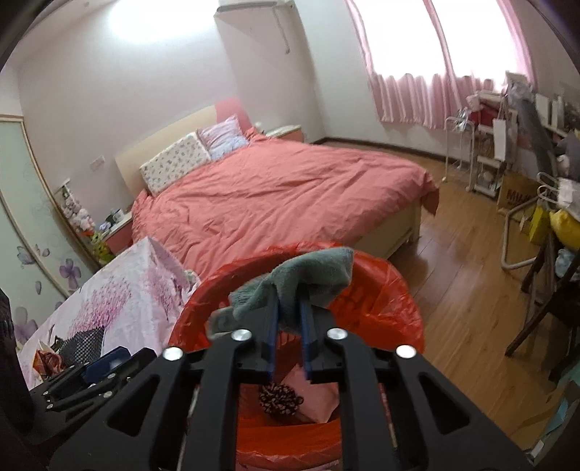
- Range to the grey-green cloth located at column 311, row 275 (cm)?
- Roughly 11.0 cm.
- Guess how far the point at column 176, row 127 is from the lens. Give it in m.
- Roughly 1.831 m.
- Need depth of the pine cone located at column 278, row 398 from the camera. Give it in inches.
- Roughly 12.4 in.
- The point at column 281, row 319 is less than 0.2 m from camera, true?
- Yep.
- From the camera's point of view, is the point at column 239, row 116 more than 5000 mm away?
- Nope.
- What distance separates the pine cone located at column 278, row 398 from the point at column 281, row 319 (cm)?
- Roughly 32.2 cm.
